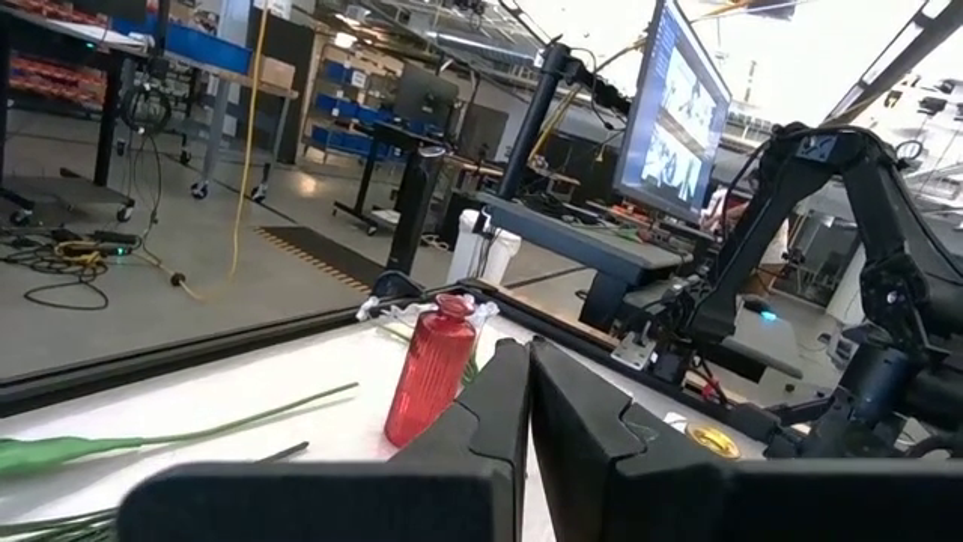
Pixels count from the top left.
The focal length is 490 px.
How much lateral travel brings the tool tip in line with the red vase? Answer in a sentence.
Seen from the wrist camera, the red vase is offset from the fingertips by 0.045 m left.
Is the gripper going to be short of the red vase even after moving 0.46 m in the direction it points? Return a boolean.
False
